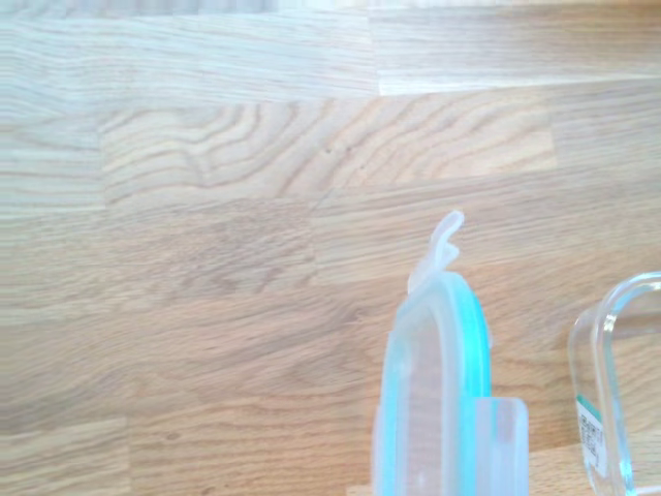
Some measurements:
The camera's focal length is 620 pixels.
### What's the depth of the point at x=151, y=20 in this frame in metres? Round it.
0.33 m

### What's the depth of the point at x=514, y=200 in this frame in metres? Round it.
0.35 m

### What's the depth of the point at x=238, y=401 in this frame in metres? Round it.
0.31 m

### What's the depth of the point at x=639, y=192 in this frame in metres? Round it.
0.37 m

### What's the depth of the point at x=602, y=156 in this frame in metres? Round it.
0.37 m

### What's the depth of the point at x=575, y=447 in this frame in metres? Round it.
0.34 m

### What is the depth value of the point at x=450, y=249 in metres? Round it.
0.34 m

